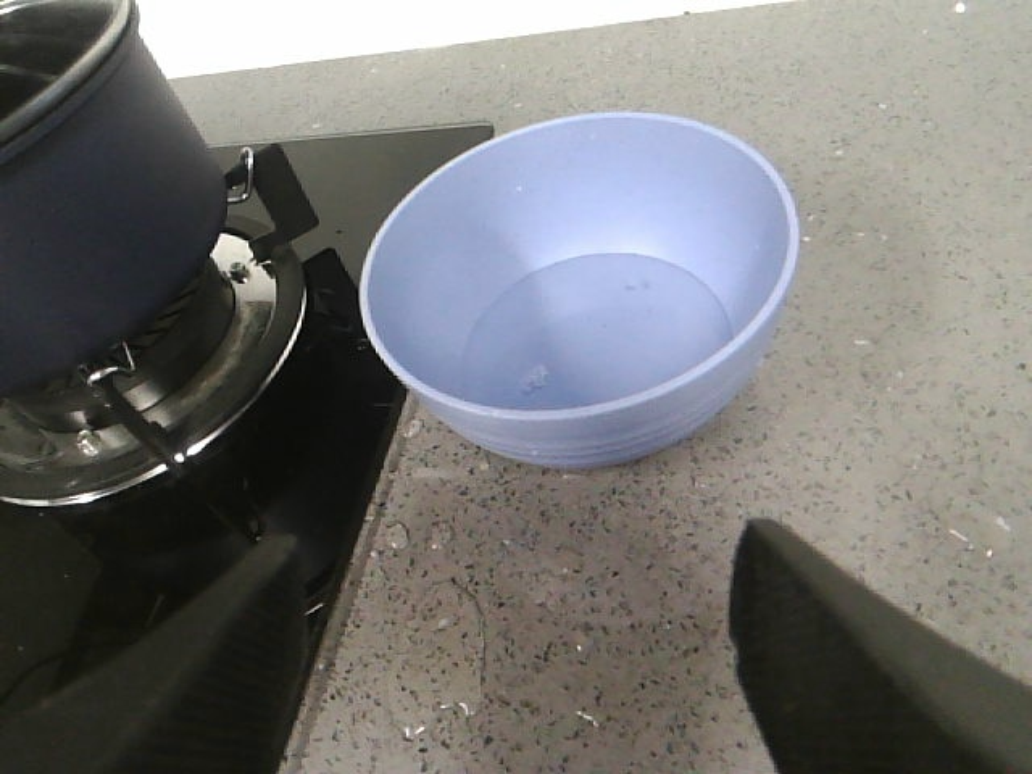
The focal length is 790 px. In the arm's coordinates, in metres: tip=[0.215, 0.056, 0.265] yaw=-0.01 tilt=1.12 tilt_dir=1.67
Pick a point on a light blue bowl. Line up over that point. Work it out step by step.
Light blue bowl: at (574, 289)
Where the gripper would land: below the picture
Offset right in the picture: about -0.001 m
Offset up in the picture: about 0.188 m
Picture right, in the arm's axes = (cos(yaw), sin(yaw)) = (cos(-0.01), sin(-0.01)) = (1.000, -0.010)
Picture up, in the arm's axes = (-sin(yaw), cos(yaw)) = (0.010, 1.000)
Move = offset right * picture right + offset up * picture up = -0.001 * (1.000, -0.010) + 0.188 * (0.010, 1.000) = (0.001, 0.188) m
New position = tip + move = (0.215, 0.056) + (0.001, 0.188) = (0.216, 0.244) m
Distance to move = sqrt(0.001^2 + 0.188^2) = 0.188 m
Lined up before the move (within 0.02 m)? 0.188 >= 0.02, so no
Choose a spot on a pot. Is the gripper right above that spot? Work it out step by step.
Pot: at (113, 186)
Where the gripper would land: below the picture
Offset right in the picture: about -0.143 m
Offset up in the picture: about 0.177 m
Picture right, in the arm's axes = (cos(yaw), sin(yaw)) = (cos(-0.01), sin(-0.01)) = (1.000, -0.010)
Picture up, in the arm's axes = (-sin(yaw), cos(yaw)) = (0.010, 1.000)
Move = offset right * picture right + offset up * picture up = -0.143 * (1.000, -0.010) + 0.177 * (0.010, 1.000) = (-0.141, 0.178) m
New position = tip + move = (0.215, 0.056) + (-0.141, 0.178) = (0.074, 0.234) m
Distance to move = sqrt((-0.141)^2 + 0.178^2) = 0.227 m
Lined up (within 0.02 m)? 0.227 >= 0.02, so no
